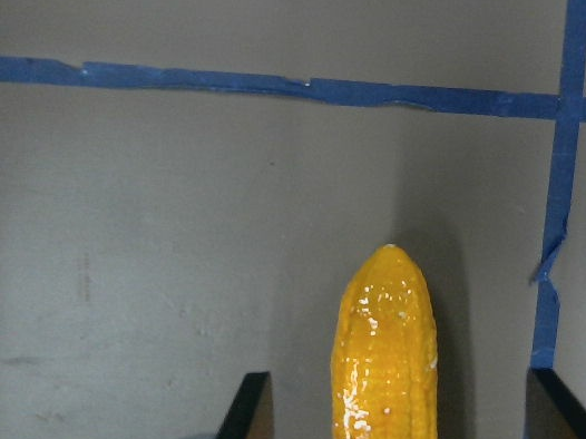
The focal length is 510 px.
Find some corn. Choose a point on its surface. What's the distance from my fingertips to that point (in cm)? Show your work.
Where the fingertips would meet: at (398, 394), depth ≈ 16.0 cm
Corn: at (384, 357), depth ≈ 18.5 cm
Ahead = object depth - fingertip depth = 18.5 - 16.0 = 2.5 cm
Right of the fingertips ≈ -0.3 cm
Down from the fingertips ≈ -0.4 cm
Total distance = √(ahead² + right² + down²) = √(2.5² + (-0.3)² + (-0.4)²) = 2.5 cm
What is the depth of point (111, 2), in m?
0.199
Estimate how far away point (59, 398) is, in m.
0.215
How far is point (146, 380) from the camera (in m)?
0.215
